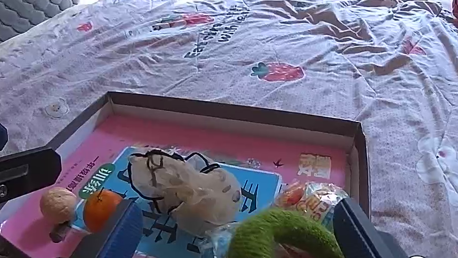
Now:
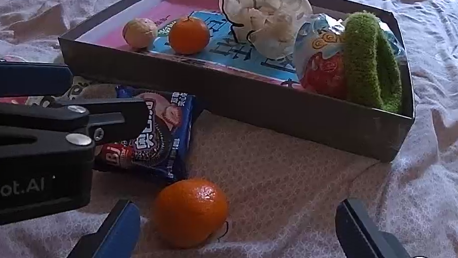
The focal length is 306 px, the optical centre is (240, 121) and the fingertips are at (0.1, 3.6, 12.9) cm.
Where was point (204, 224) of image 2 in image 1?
out of view
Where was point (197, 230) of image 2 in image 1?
out of view
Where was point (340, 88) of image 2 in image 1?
out of view
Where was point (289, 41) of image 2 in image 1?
[215, 223]
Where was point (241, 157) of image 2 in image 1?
out of view
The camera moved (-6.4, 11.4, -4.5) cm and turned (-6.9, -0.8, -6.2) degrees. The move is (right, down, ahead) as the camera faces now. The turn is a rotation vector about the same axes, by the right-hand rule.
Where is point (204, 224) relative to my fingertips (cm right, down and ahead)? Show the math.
In image 1: out of view, so can't triangulate
Depth ≈ 14.2 cm
Right of the camera ≈ -1.7 cm
Down from the camera ≈ 5.0 cm
From the fingertips = (right, down, depth) − fingertips = (-1.7, 5.0, 14.2) − (0.1, 3.6, 12.9) = (-1.8, 1.4, 1.3) cm
Would closing now pinch that exact spot? maybe
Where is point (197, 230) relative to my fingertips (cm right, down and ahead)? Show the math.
In image 1: out of view, so can't triangulate
Depth ≈ 14.1 cm
Right of the camera ≈ -2.1 cm
Down from the camera ≈ 5.3 cm
From the fingertips = (right, down, depth) − fingertips = (-2.1, 5.3, 14.1) − (0.1, 3.6, 12.9) = (-2.2, 1.7, 1.2) cm
Would closing now pinch that exact spot? no
